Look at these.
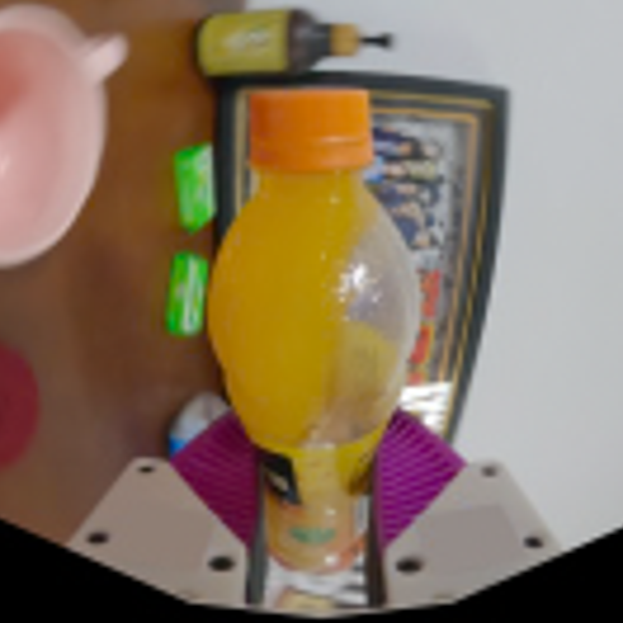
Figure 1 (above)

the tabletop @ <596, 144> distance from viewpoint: 45 centimeters
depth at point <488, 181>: 45 centimeters
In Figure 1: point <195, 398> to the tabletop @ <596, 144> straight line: 66 centimeters
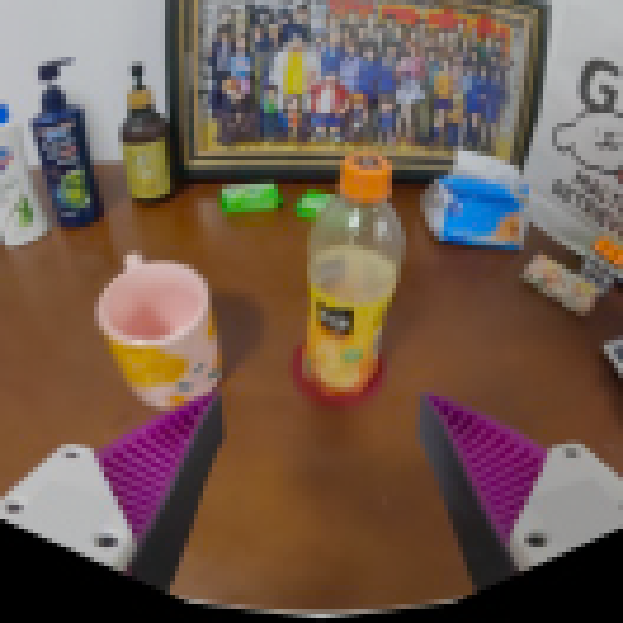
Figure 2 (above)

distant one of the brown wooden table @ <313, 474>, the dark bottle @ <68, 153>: The dark bottle
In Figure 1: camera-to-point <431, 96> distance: 41 centimeters
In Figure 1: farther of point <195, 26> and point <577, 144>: Point <577, 144>
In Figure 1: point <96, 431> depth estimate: 31 centimeters
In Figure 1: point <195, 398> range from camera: 51 centimeters
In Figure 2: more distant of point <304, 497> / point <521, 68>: Point <521, 68>
